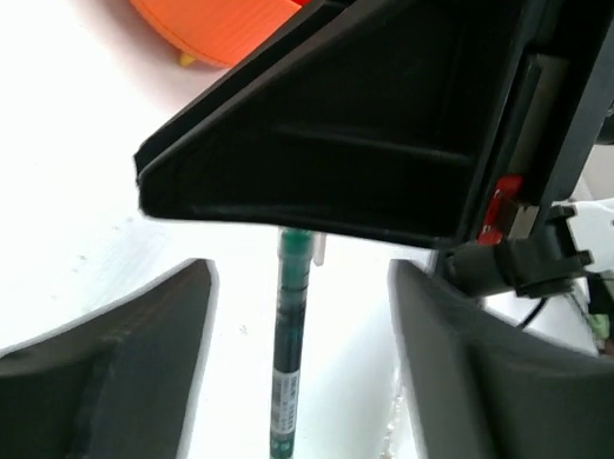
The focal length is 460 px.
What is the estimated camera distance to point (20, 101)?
0.760ft

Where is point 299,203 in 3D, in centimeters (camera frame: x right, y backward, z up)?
(-0.2, -11.6, 0.7)

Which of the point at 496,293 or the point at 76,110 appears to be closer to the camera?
the point at 76,110

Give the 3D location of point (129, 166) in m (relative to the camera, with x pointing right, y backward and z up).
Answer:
(-0.102, -0.267, 0.036)

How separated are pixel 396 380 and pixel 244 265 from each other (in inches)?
7.18

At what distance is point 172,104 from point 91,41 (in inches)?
2.30

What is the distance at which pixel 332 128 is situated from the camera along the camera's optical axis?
10.7 cm

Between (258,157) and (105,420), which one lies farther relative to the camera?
(258,157)

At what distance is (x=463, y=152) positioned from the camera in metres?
0.108

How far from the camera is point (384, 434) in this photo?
367mm

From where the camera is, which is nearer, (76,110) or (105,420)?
(105,420)

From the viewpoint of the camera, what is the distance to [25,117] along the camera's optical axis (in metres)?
0.231

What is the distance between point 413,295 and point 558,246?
0.367m

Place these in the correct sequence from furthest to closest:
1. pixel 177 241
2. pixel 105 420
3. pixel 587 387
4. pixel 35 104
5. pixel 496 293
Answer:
pixel 496 293
pixel 177 241
pixel 35 104
pixel 105 420
pixel 587 387

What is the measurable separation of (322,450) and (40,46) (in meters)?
0.299

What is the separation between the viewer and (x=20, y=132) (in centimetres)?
22.7

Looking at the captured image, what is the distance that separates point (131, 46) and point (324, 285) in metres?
0.218

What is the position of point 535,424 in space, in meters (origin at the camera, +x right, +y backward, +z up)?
(0.028, -0.055, -0.024)

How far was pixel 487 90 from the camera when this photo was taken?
0.100 metres

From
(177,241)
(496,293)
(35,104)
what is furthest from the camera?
(496,293)

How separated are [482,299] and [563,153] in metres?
0.463

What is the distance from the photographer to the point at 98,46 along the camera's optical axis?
275 mm

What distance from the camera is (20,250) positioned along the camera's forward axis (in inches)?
8.36
